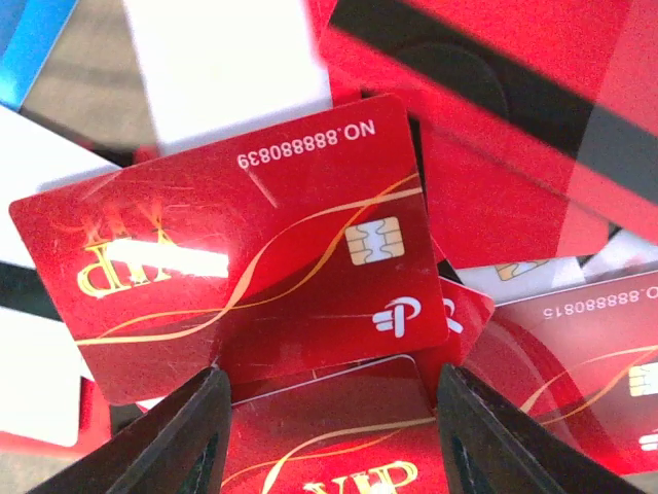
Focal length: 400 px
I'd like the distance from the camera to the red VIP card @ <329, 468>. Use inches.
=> Around 3.9 in.
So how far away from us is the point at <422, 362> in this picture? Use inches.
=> Around 3.5 in.
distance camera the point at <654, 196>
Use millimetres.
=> Around 80 mm.
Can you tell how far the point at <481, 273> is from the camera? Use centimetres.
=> Around 8.6 cm.
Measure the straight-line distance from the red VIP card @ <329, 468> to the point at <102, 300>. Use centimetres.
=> Around 6.8 cm.
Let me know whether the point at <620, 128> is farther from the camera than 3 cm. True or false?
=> True.
